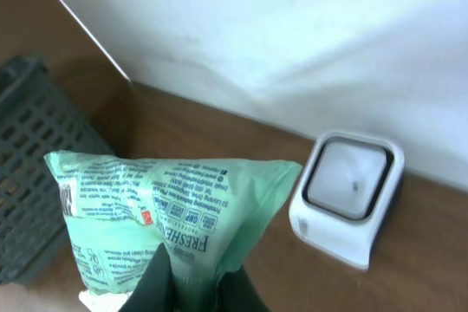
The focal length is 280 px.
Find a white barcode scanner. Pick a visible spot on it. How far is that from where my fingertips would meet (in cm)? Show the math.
Where the fingertips would meet: pixel (192, 258), depth ~ 9.5 cm
White barcode scanner: pixel (345, 199), depth ~ 28.8 cm
Forward = object depth - fingertip depth = 28.8 - 9.5 = 19.3 cm
Right of the fingertips ~ 15.6 cm
Down from the fingertips ~ 1.1 cm
Total distance = sqrt(forward**2 + right**2 + down**2) = sqrt(19.3**2 + 15.6**2 + 1.1**2) = 24.8 cm
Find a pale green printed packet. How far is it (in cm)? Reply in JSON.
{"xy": [165, 220], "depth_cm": 8.3}
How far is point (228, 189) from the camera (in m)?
0.079
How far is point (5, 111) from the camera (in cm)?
42.1
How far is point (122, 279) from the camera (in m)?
0.117
